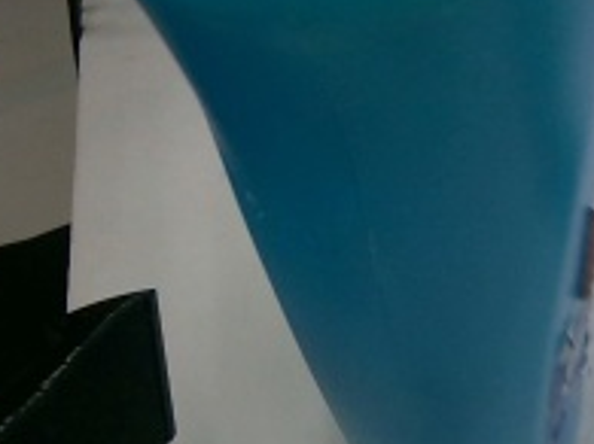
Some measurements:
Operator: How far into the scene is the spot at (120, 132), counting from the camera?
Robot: About 29.2 centimetres.
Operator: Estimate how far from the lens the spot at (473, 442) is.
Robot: About 11.6 centimetres.
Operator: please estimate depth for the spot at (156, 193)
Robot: About 26.4 centimetres.
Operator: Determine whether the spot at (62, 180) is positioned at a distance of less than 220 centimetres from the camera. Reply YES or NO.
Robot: YES.
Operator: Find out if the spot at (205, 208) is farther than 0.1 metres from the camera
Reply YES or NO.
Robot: YES.
